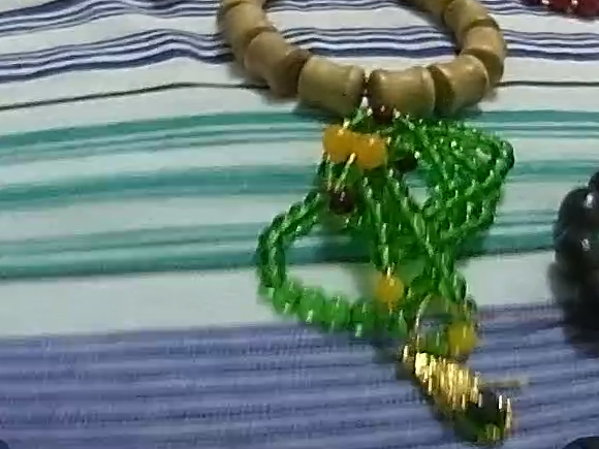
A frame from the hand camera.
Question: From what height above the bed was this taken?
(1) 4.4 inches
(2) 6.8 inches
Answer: 1

